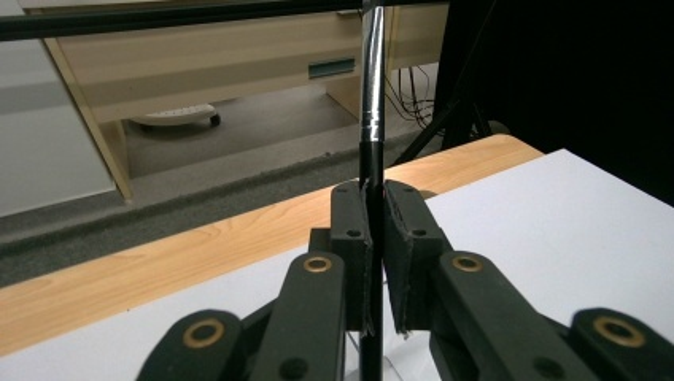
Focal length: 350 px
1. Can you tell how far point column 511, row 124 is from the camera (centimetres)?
143.6
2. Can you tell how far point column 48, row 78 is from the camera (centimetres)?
99.8
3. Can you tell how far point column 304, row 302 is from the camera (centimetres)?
6.1
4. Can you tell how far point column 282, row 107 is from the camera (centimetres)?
199.2
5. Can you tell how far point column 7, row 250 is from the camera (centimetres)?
114.4
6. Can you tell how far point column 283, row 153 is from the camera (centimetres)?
161.9
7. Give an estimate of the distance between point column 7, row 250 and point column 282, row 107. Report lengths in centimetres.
134.0
